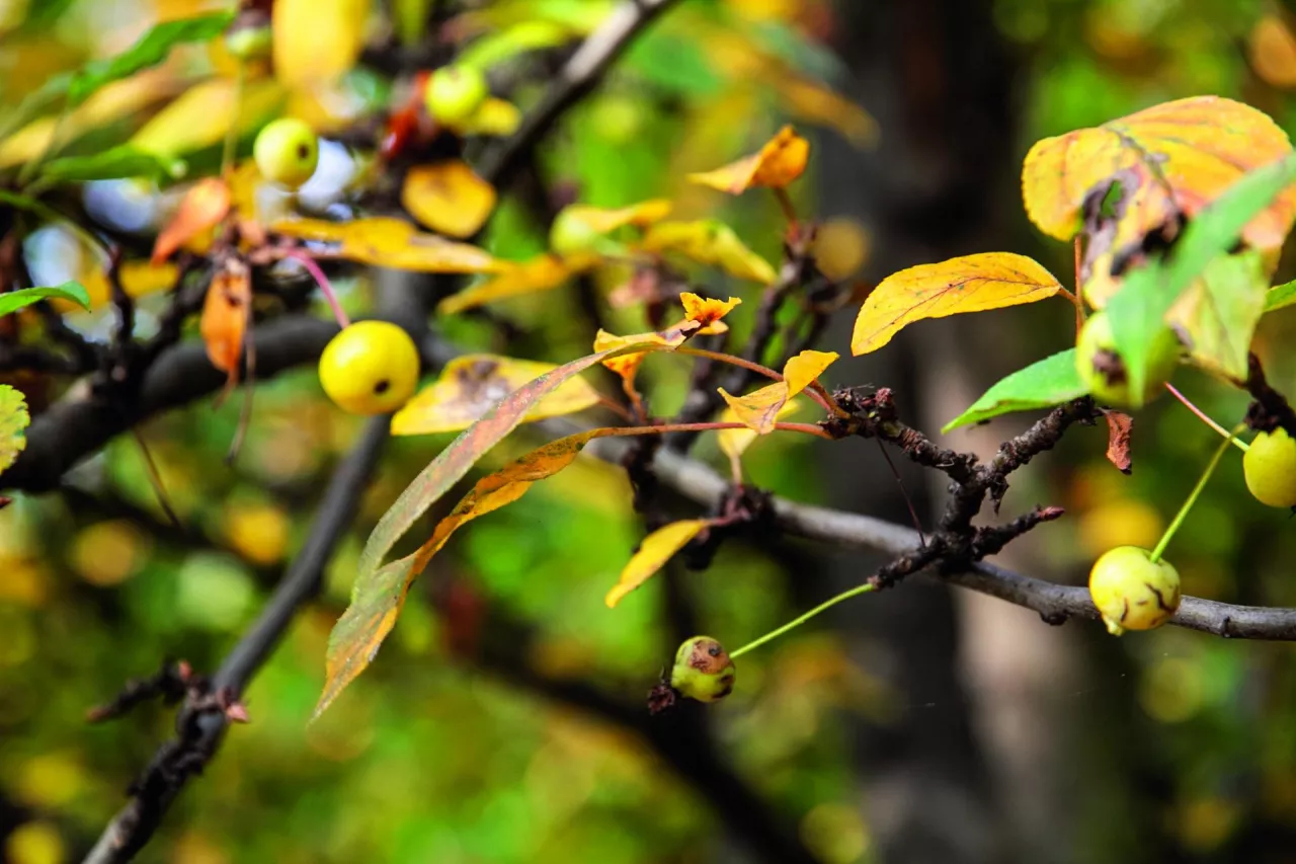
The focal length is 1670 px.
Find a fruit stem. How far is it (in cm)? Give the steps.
Position in the image: (804, 618)
Opposite edges: (730, 656), (871, 582)
Span in the image = √((871 - 730)² + (656 - 582)²) = 159 px
Physical span ≈ 2.3 cm
Distance from the camera = focal length · physical span / span in the image = 1670 · 2.3 / 159 = 24.2 cm
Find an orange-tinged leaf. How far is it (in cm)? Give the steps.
Position in the image: (471, 453)
Opposite edges: (359, 562), (647, 341)
Span in the image = √((647 - 359)² + (562 - 341)²) = 363 px
Physical span ≈ 4.6 cm
Distance from the camera = focal length · physical span / span in the image = 1670 · 4.6 / 363 = 21.2 cm
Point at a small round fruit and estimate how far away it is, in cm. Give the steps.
Position in the image: (1114, 369)
Opposite edges: (1076, 355), (1173, 374)
Span in the image = √((1173 - 1076)² + (374 - 355)²) = 99 px
Physical span ≈ 1.1 cm
Distance from the camera = focal length · physical span / span in the image = 1670 · 1.1 / 99 = 18.6 cm
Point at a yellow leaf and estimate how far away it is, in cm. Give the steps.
Position in the image: (393, 245)
Opposite edges: (273, 225), (504, 266)
Span in the image = √((504 - 273)² + (266 - 225)²) = 235 px
Physical span ≈ 4.1 cm
Distance from the camera = focal length · physical span / span in the image = 1670 · 4.1 / 235 = 29.1 cm
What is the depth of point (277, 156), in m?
0.313
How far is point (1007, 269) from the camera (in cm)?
23.1
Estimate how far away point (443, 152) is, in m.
0.367
